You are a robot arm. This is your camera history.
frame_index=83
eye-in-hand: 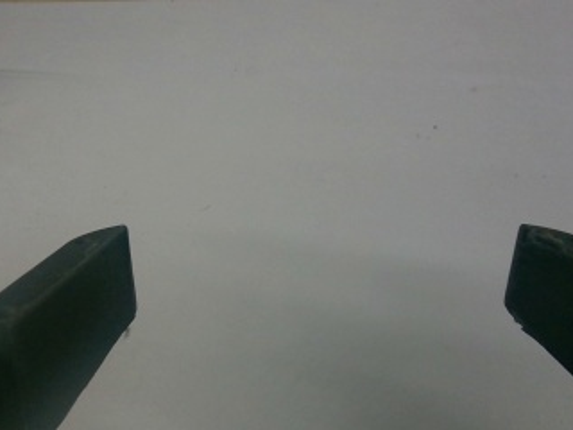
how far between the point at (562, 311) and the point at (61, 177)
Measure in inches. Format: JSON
{"estimate_in": 10.0}
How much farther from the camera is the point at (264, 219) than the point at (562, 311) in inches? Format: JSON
{"estimate_in": 4.6}
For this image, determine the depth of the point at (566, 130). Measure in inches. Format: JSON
{"estimate_in": 7.7}
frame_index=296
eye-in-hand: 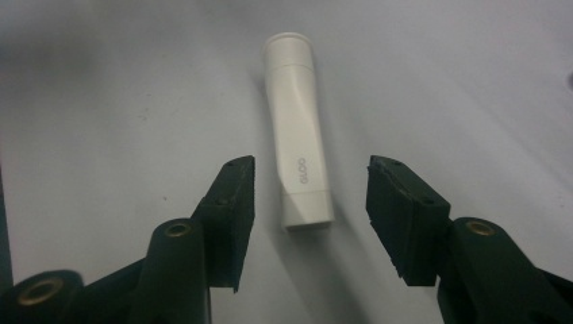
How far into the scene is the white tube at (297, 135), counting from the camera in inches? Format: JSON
{"estimate_in": 4.5}
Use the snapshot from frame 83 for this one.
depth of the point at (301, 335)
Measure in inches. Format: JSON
{"estimate_in": 6.1}
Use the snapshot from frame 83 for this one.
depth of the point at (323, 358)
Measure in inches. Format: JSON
{"estimate_in": 5.8}
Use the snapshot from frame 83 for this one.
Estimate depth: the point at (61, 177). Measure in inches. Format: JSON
{"estimate_in": 9.3}
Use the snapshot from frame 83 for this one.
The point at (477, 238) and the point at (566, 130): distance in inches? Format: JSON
{"estimate_in": 3.3}
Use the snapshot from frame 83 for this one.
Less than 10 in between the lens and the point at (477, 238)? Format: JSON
{"estimate": true}
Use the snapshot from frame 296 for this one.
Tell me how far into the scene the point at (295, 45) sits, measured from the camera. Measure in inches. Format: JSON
{"estimate_in": 5.3}
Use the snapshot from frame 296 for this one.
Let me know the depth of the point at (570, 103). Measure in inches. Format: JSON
{"estimate_in": 5.2}
